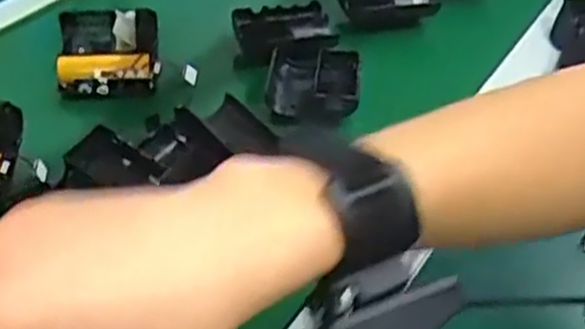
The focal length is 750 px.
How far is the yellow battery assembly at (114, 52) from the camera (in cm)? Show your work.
Endpoints: (56, 62), (161, 62)
Real span: about 8.3 cm
Apparent span = 161 - 56 = 105 px
Depth = focal length * real span / apparent span = 750 * 8.3 / 105 = 59.3 cm
